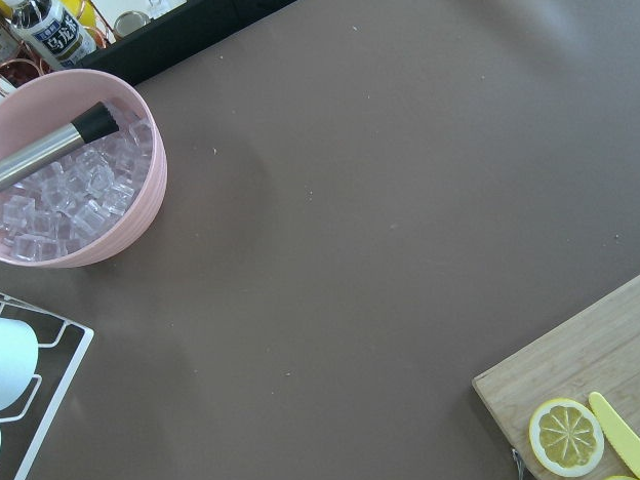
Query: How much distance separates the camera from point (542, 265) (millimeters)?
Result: 449 millimetres.
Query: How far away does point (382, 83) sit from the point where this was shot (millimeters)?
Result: 533 millimetres.
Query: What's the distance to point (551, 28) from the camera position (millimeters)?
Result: 528 millimetres.
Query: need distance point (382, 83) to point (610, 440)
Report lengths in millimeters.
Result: 404 millimetres.
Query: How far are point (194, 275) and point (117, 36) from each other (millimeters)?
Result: 401 millimetres.
